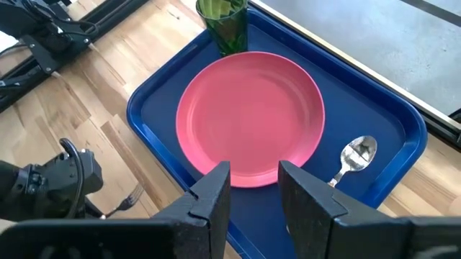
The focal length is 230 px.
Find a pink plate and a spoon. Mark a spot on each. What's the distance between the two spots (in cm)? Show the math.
Pink plate: pixel (250, 116), depth ≈ 42.6 cm
Spoon: pixel (359, 151), depth ≈ 36.5 cm
Offset in the image plane ≈ 17.7 cm
Depth offset = 42.6 − 36.5 = 6.1 cm
Distance = √(offset in the image plane² + depth offset²) = √(17.7² + 6.1²) = 18.7 cm
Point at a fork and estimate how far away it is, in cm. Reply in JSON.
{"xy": [132, 198], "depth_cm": 41.4}
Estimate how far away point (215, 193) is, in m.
0.071
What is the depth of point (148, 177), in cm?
42.4
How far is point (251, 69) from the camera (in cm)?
45.5
